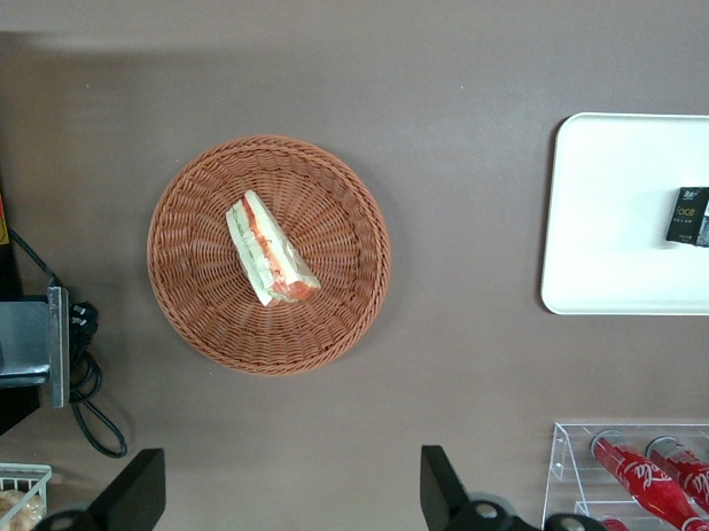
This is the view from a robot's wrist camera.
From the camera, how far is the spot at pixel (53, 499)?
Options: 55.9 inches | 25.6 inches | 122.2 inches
25.6 inches
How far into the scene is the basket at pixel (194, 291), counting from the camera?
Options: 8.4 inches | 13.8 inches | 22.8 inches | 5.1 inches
22.8 inches
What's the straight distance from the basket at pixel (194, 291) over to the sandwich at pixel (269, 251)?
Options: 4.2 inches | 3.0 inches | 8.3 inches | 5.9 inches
5.9 inches
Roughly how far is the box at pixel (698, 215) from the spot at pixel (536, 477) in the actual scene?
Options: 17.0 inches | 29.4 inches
17.0 inches
